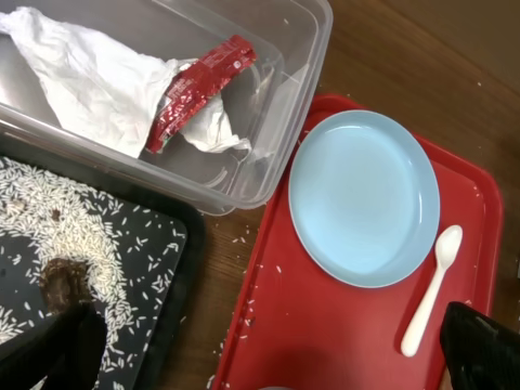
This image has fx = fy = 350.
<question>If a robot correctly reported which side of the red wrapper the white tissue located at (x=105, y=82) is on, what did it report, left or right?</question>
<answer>left</answer>
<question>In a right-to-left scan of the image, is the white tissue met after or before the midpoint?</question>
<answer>after</answer>
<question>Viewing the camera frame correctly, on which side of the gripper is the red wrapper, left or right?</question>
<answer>left</answer>
